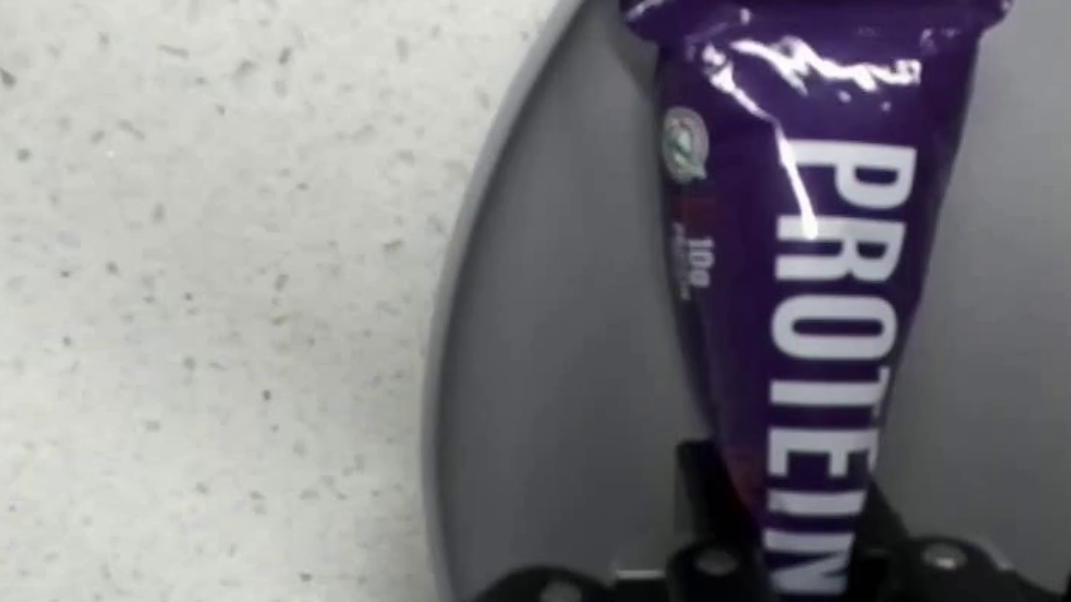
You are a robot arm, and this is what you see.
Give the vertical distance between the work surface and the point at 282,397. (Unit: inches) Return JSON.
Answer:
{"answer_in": 0.0}
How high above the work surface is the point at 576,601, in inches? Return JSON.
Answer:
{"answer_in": 2.8}
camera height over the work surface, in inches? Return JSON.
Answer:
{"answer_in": 6.7}
